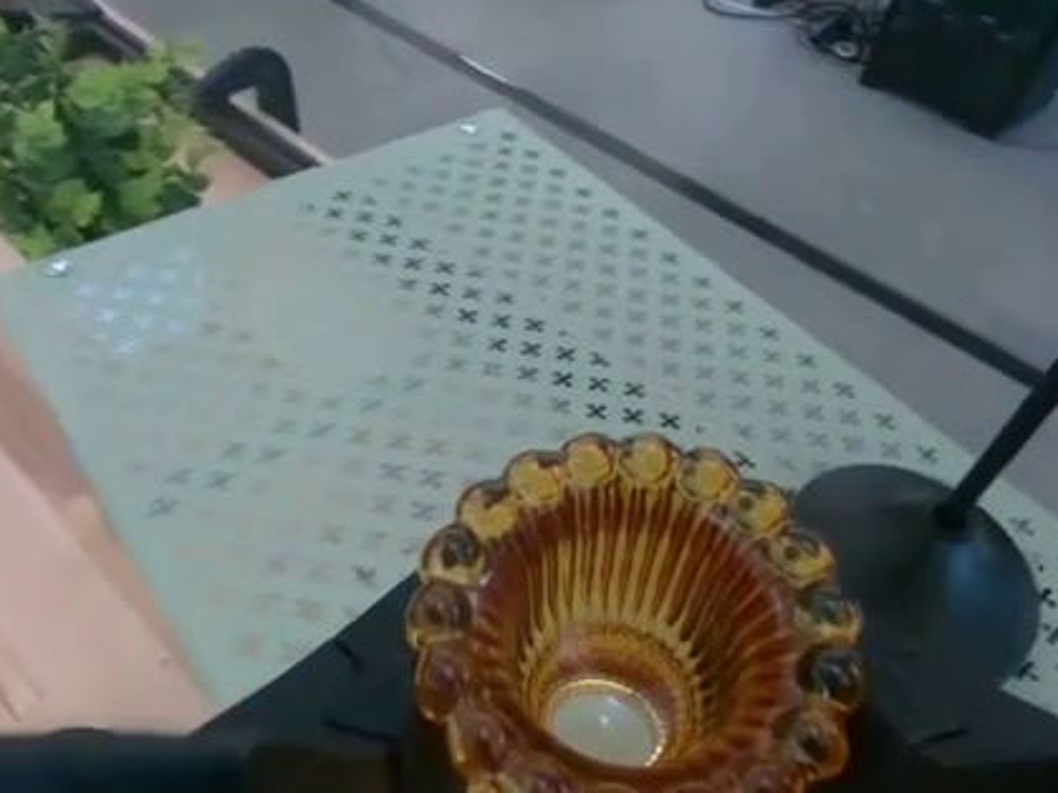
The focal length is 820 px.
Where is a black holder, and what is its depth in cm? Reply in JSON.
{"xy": [935, 574], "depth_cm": 19.7}
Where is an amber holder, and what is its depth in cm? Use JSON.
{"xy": [632, 642], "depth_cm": 8.4}
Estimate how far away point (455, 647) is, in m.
0.068
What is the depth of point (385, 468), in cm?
23.2
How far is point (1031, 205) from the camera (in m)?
2.094
